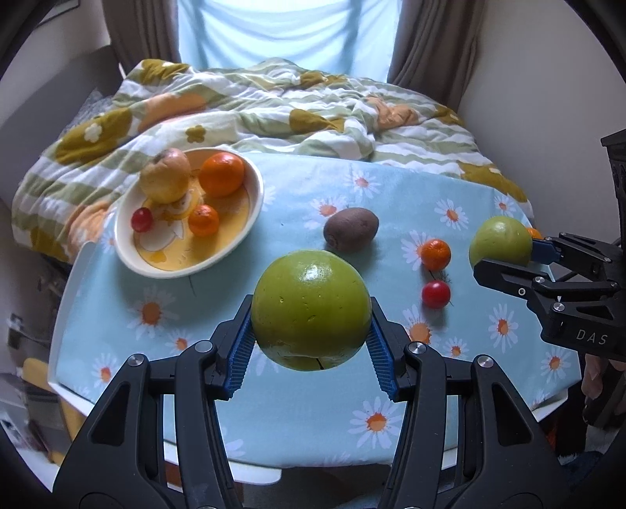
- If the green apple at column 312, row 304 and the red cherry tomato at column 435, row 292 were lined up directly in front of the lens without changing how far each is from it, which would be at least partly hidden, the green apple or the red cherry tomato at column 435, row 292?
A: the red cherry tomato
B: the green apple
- A
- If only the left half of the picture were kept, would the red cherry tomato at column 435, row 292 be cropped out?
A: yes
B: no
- A
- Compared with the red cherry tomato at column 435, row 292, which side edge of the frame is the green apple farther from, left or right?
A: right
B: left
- A
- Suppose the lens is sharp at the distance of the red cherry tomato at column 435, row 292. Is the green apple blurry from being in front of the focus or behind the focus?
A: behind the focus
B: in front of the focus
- B
